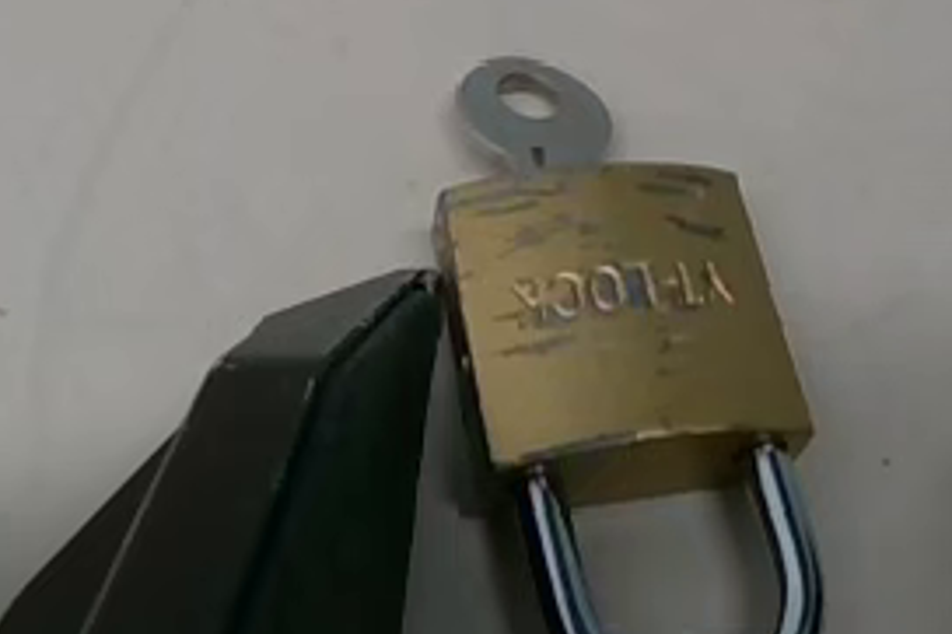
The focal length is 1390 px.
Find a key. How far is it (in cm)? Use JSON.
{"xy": [533, 120], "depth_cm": 11.4}
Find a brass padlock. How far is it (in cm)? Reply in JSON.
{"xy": [621, 313], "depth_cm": 9.6}
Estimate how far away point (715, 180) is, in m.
0.106
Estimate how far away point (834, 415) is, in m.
0.106
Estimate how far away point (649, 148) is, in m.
0.116
